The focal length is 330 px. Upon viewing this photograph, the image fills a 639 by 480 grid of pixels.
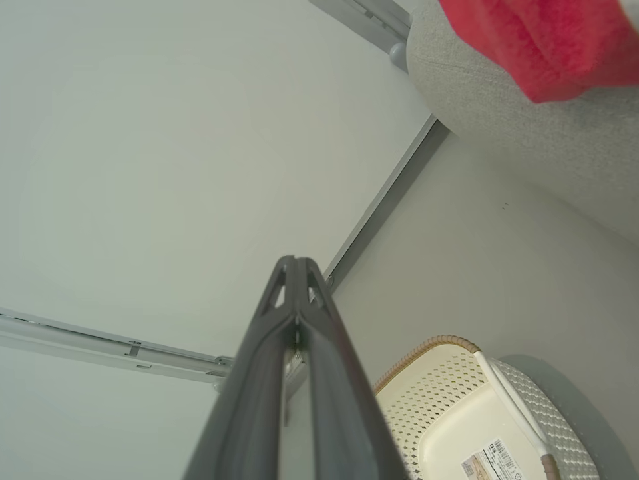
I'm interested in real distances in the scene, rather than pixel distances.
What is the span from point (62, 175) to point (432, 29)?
0.74 metres

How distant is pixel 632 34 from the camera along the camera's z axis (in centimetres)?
13.8

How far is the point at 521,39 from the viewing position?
16.8cm

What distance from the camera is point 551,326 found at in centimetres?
47.8

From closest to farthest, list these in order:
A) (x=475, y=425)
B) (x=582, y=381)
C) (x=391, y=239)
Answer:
(x=582, y=381)
(x=475, y=425)
(x=391, y=239)

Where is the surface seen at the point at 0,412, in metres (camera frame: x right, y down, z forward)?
(-0.671, 0.366, 0.596)

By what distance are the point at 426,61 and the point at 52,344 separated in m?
0.97

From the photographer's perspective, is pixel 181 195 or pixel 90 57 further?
pixel 181 195

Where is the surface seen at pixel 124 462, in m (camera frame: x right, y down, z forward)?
(-0.413, 0.475, 0.642)

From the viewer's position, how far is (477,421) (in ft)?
1.66

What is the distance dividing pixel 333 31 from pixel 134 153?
1.534 ft

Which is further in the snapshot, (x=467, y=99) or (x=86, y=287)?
(x=86, y=287)

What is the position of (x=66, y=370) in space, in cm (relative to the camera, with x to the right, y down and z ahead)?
(-60.2, 31.2, 70.8)

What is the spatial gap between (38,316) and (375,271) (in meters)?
0.94

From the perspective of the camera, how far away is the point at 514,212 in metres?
0.58

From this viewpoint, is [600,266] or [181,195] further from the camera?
[181,195]

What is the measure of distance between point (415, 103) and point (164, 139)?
1.755 ft

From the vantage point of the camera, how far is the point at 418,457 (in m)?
0.55

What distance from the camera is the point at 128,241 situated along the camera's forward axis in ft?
2.49

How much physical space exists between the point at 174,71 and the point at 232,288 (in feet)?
1.81

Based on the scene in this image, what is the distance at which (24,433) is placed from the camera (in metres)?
0.60

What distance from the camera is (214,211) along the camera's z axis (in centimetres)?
76.0

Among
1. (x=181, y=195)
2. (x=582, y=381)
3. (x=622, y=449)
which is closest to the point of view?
(x=622, y=449)
